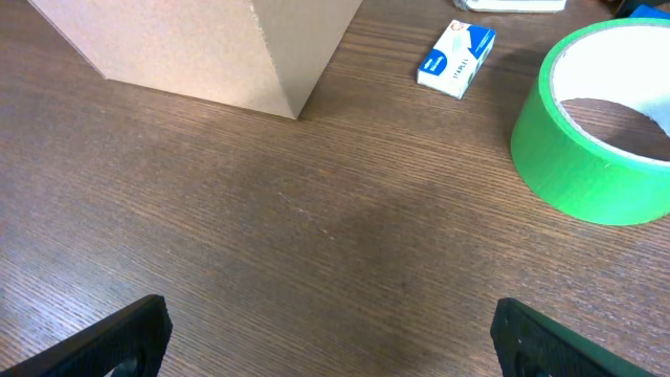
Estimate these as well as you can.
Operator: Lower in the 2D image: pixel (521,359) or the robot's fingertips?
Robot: pixel (521,359)
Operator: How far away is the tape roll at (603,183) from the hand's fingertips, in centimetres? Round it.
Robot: 14
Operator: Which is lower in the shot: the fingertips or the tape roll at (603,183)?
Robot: the fingertips
